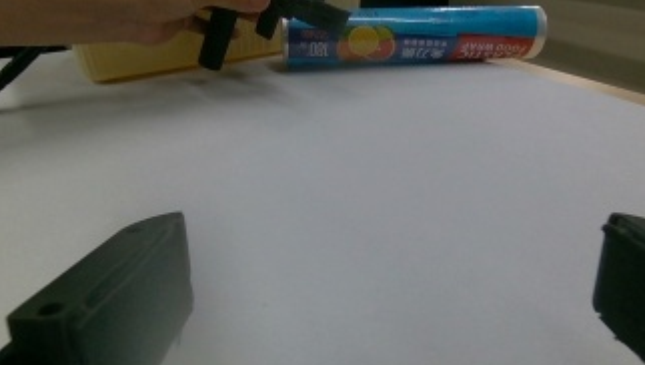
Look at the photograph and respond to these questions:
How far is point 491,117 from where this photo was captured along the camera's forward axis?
0.369 m

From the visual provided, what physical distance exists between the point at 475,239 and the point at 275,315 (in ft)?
0.378

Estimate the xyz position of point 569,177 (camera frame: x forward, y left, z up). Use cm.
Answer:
(28.1, -16.6, 0.3)

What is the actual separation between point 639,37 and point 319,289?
145.9 centimetres

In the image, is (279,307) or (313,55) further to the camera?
(313,55)

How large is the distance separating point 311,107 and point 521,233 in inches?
8.69

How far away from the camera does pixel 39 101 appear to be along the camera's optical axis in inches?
16.59

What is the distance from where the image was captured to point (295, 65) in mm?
479

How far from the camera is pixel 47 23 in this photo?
34.1cm

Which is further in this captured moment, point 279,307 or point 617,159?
point 617,159

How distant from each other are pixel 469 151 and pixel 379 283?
154 mm

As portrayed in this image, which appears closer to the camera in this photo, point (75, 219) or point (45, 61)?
point (75, 219)

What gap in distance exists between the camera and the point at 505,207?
25.6 cm

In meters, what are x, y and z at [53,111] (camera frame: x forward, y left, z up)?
(0.399, 0.236, 0.062)

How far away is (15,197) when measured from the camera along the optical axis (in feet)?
0.923

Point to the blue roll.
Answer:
(415,37)

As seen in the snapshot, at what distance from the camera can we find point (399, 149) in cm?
32.3

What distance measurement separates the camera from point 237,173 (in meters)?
0.299
